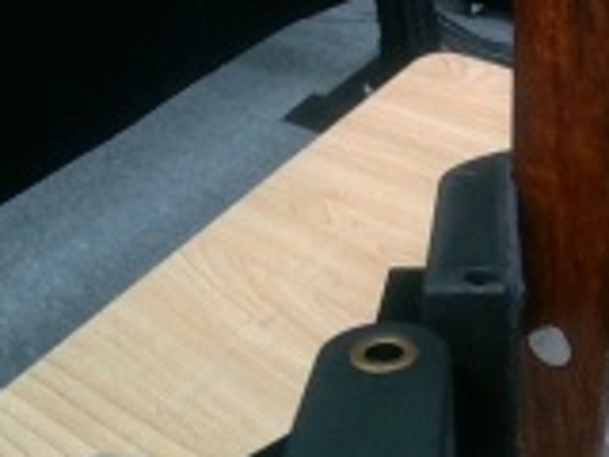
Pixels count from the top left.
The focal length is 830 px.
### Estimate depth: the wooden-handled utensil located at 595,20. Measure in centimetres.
Roughly 7.3 centimetres.

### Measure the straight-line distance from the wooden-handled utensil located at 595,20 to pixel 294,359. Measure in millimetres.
Straight line: 362 millimetres.

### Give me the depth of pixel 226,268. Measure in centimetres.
That's 48.4 centimetres.

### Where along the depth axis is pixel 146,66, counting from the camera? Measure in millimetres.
I'd say 1416 millimetres.

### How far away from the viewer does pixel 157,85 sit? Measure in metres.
Somewhere near 1.450 metres.

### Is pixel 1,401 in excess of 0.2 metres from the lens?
Yep.

